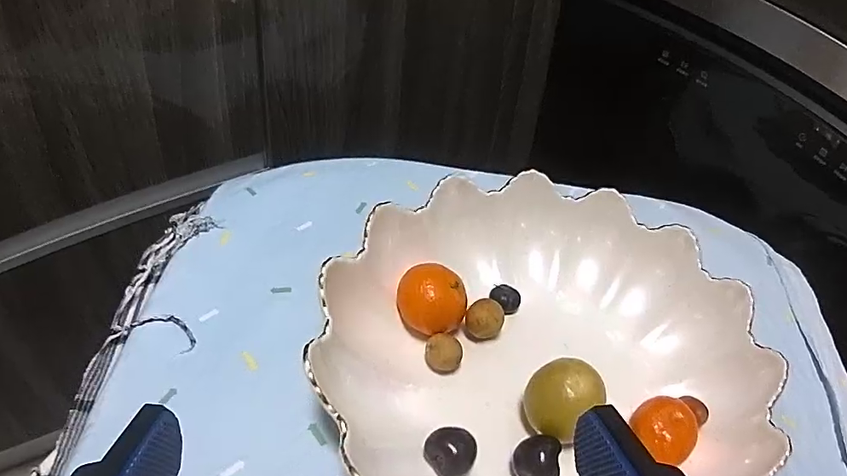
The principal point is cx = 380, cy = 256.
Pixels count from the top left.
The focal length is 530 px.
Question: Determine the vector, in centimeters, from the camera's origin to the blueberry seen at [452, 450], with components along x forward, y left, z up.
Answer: (25.7, -3.9, -9.2)

